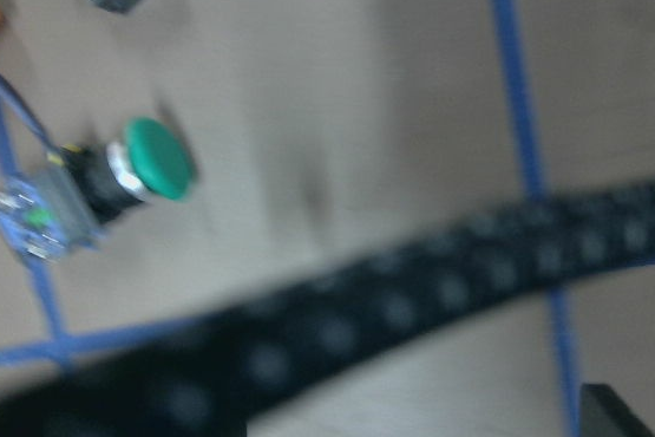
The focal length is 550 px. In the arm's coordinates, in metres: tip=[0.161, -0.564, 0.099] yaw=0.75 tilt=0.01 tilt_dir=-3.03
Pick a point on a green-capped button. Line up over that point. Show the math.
Green-capped button: at (158, 158)
Going straight down, the gripper lands at: (395, 299)
Offset right in the image: about -0.101 m
Offset up in the image: about 0.071 m
Image right, in the arm's axes = (cos(yaw), sin(yaw)) = (cos(0.75), sin(0.75)) = (0.732, 0.682)
Image up, in the arm's axes = (-sin(yaw), cos(yaw)) = (-0.682, 0.732)
Move = offset right * image right + offset up * image up = -0.101 * (0.732, 0.682) + 0.071 * (-0.682, 0.732) = (-0.122, -0.017) m
Goal = tip + move = (0.161, -0.564) + (-0.122, -0.017) = (0.039, -0.581) m
Length of the move = sqrt((-0.122)^2 + (-0.017)^2) = 0.123 m
Lined up before moving (within 0.02 m)? 0.123 >= 0.02, so no
